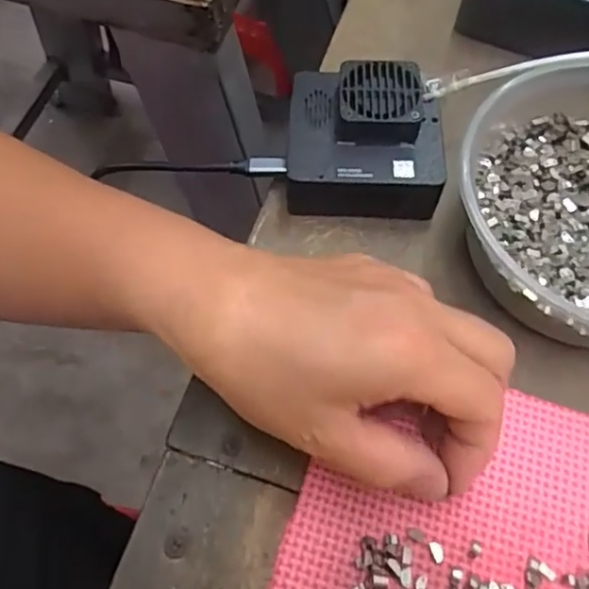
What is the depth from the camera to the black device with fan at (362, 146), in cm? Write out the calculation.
Edge pixels: (287, 147), (444, 147)
True size across the line of sight ≈ 8.1 cm
Size in pixels = 444 − 287 = 157 px
Focal length ≈ 610 px
Distance from the camera = focal length × true size / size in pixels = 610 × 8.1 / 157 = 31.5 cm
